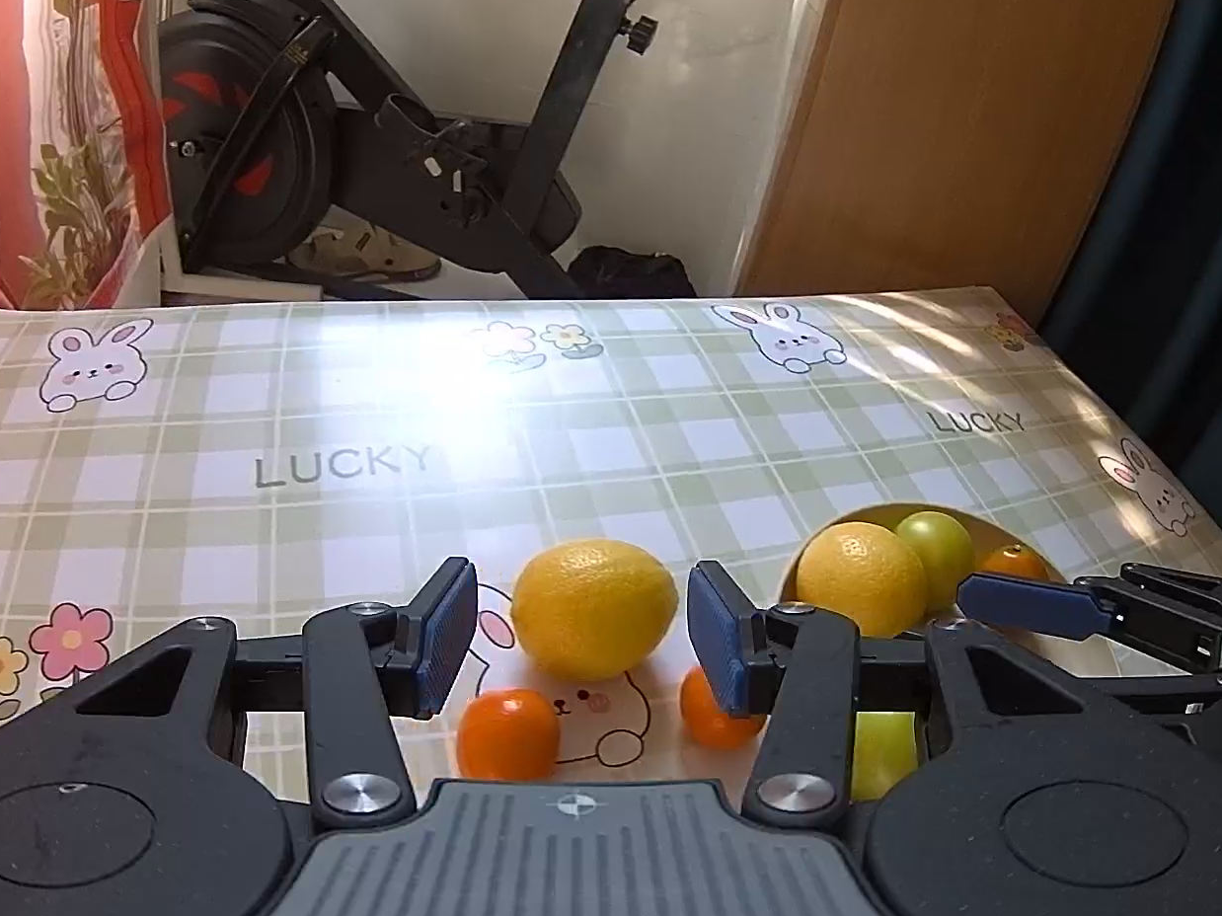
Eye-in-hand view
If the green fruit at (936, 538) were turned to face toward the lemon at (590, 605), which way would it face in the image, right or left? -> left
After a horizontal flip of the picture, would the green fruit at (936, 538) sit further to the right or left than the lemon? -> left
